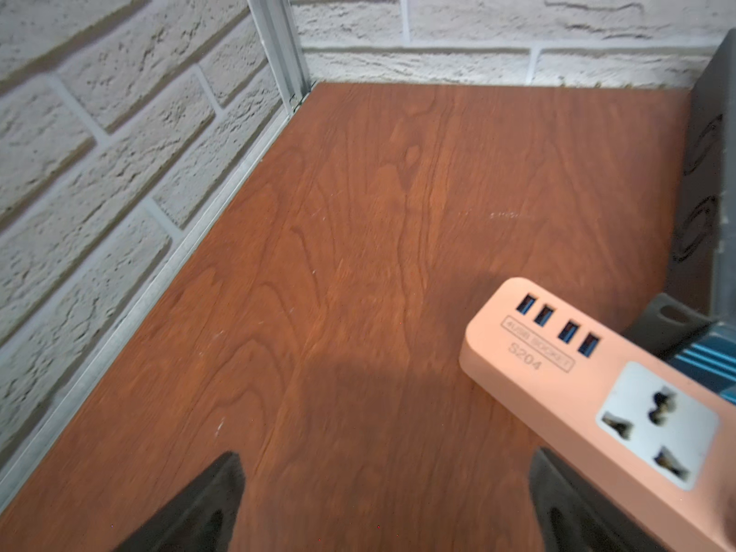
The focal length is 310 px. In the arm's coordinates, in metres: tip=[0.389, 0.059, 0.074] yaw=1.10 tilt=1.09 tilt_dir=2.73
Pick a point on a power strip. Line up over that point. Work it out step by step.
Power strip: at (673, 453)
Going straight down, the gripper lands at: (406, 477)
Gap right in the picture ≈ 0.101 m
Gap up in the picture ≈ 0.003 m
Picture right, in the arm's axes = (cos(yaw), sin(yaw)) = (cos(1.10), sin(1.10)) = (0.454, 0.891)
Picture up, in the arm's axes = (-sin(yaw), cos(yaw)) = (-0.891, 0.454)
Move = gap right * picture right + gap up * picture up = 0.101 * (0.454, 0.891) + 0.003 * (-0.891, 0.454) = (0.043, 0.091) m
Target = tip + move = (0.389, 0.059) + (0.043, 0.091) = (0.432, 0.150) m
Distance to move = sqrt(0.043^2 + 0.091^2) = 0.101 m
Lined up before the move (within 0.02 m)? 0.101 >= 0.02, so no
